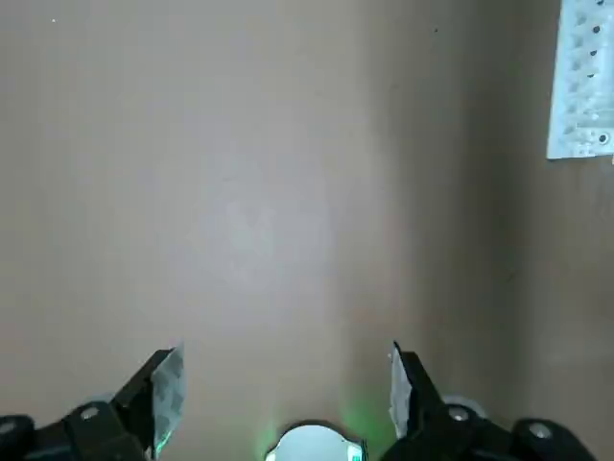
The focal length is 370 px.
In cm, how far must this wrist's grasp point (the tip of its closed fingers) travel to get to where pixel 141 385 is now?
6.1

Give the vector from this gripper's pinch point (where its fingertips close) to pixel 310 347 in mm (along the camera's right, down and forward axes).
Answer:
(11, 146, 501)

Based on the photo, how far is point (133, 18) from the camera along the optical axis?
1.715 feet

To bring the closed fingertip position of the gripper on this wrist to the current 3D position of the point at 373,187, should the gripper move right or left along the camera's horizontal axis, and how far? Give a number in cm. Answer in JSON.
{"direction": "right", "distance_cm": 10.8}

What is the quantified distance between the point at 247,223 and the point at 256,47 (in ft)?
0.849

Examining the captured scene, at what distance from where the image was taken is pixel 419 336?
64.1 centimetres

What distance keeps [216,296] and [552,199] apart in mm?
560

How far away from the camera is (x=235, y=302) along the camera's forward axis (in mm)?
639

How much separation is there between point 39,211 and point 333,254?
1.603 feet

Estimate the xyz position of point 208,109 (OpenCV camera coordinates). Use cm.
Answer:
(-14.9, -18.7, 55.3)

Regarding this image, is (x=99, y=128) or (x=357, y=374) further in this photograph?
(x=357, y=374)

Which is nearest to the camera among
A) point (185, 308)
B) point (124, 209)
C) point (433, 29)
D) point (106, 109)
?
point (433, 29)

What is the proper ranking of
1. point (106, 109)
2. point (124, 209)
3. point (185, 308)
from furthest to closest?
point (185, 308) > point (124, 209) > point (106, 109)

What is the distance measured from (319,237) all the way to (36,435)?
1.688 ft

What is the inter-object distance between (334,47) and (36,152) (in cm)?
48.7

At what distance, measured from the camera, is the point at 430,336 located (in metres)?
0.641

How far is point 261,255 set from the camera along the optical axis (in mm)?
613

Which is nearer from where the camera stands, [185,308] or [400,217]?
[400,217]

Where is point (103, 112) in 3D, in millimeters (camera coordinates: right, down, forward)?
(-312, -186, 560)

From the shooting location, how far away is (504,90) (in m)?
0.528

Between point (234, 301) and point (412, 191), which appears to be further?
point (234, 301)

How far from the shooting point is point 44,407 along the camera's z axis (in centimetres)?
72.1

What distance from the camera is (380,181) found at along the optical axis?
57.1 cm

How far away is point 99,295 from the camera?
646 millimetres

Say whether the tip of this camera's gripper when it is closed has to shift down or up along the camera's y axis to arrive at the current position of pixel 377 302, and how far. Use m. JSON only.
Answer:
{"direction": "down", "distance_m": 0.061}

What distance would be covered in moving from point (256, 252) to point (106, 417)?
51.8 centimetres

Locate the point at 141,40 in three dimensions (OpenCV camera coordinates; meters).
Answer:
(-0.240, -0.280, 0.530)
